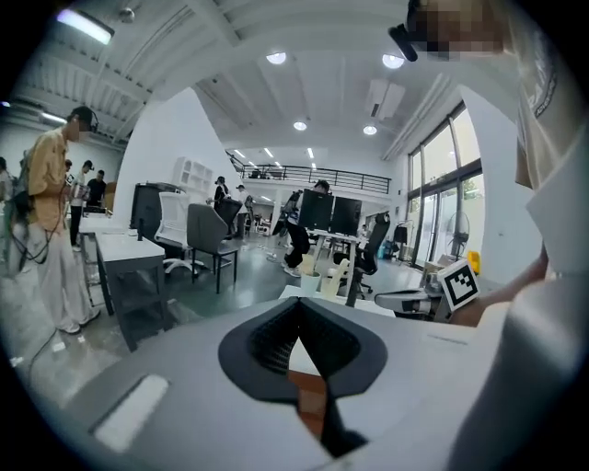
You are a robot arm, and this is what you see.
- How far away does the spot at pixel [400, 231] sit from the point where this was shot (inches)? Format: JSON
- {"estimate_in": 163.7}
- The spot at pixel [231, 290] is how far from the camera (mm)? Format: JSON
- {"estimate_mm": 1289}
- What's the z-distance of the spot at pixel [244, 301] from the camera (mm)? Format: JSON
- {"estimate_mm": 1158}
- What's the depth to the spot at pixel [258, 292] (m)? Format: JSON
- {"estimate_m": 1.360}
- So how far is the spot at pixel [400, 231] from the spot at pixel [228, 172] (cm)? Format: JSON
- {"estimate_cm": 612.9}
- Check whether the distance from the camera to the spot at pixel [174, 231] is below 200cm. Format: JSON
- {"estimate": true}
